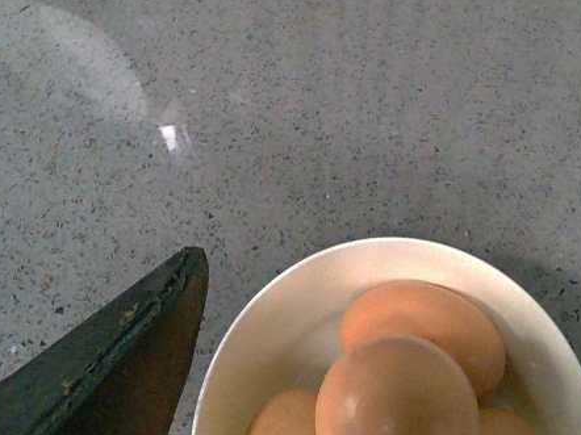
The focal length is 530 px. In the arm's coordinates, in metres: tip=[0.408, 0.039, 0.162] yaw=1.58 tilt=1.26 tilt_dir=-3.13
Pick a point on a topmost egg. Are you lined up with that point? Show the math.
Topmost egg: at (417, 308)
Where the gripper would land if lowered straight down: (398, 344)
Error right in the picture: about 0.009 m
Error up in the picture: about 0.027 m
Picture right, in the arm's axes = (cos(yaw), sin(yaw)) = (cos(1.58), sin(1.58)) = (-0.009, 1.000)
Picture up, in the arm's axes = (-sin(yaw), cos(yaw)) = (-1.000, -0.009)
Move = error right * picture right + error up * picture up = 0.009 * (-0.009, 1.000) + 0.027 * (-1.000, -0.009) = (-0.027, 0.009) m
Goal = tip + move = (0.408, 0.039) + (-0.027, 0.009) = (0.381, 0.048) m
Distance to move = sqrt((-0.027)^2 + 0.009^2) = 0.028 m
Lined up (within 0.02 m)? 0.028 >= 0.02, so no
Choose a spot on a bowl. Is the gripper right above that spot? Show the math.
Bowl: at (280, 346)
Where the gripper would land if lowered straight down: (398, 344)
Error right in the picture: about -0.036 m
Error up in the picture: about 0.017 m
Picture right, in the arm's axes = (cos(yaw), sin(yaw)) = (cos(1.58), sin(1.58)) = (-0.009, 1.000)
Picture up, in the arm's axes = (-sin(yaw), cos(yaw)) = (-1.000, -0.009)
Move = error right * picture right + error up * picture up = -0.036 * (-0.009, 1.000) + 0.017 * (-1.000, -0.009) = (-0.017, -0.036) m
Goal = tip + move = (0.408, 0.039) + (-0.017, -0.036) = (0.391, 0.003) m
Distance to move = sqrt((-0.017)^2 + (-0.036)^2) = 0.040 m
Lined up (within 0.02 m)? 0.040 >= 0.02, so no
